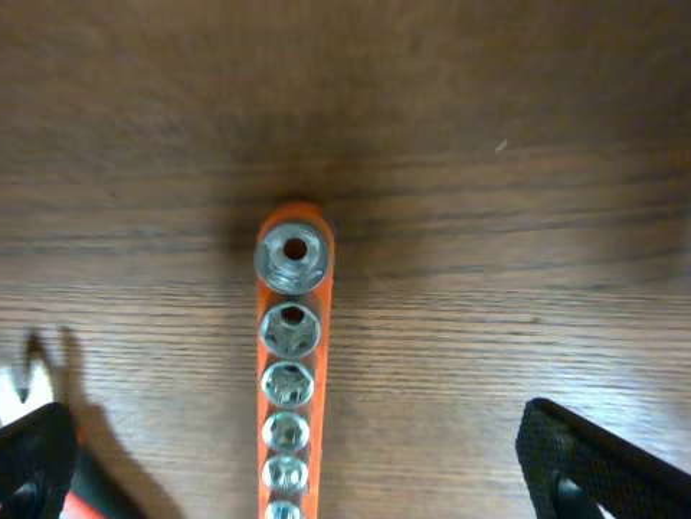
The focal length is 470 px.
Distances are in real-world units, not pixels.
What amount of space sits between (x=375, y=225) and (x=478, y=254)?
28 mm

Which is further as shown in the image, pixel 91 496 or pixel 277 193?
pixel 91 496

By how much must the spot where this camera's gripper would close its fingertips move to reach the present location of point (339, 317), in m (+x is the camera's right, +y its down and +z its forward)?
(0.008, -0.018, 0.035)

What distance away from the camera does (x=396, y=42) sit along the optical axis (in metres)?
0.111

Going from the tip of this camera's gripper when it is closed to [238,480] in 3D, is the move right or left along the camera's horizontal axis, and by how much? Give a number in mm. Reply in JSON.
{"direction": "left", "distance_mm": 24}

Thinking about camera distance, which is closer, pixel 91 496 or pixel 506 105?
pixel 506 105

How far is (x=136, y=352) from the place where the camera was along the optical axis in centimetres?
13.3

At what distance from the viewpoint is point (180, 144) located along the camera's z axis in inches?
4.61

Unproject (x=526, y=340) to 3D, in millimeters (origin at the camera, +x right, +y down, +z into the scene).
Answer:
(49, 22, 131)

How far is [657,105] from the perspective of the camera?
115 mm

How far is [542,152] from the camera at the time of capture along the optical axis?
118mm

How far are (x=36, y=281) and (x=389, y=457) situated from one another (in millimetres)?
116

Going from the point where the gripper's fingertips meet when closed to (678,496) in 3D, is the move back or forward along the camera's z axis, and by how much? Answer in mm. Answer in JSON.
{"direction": "back", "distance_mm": 32}

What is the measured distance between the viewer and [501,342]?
131 millimetres

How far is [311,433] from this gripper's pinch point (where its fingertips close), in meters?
0.029

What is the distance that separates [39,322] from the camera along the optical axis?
0.428 ft

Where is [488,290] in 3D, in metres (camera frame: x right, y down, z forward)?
(0.037, 0.008, 0.127)

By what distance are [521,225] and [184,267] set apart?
0.089 m

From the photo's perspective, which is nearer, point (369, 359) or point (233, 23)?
point (233, 23)

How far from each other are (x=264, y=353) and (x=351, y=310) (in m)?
0.028

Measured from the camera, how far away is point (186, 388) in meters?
0.136

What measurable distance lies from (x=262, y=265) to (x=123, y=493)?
10.3cm

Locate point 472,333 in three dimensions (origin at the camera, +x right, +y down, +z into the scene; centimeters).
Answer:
(3.4, 2.0, 13.1)

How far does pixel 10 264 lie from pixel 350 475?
119 mm

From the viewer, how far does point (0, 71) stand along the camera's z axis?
11.2 cm
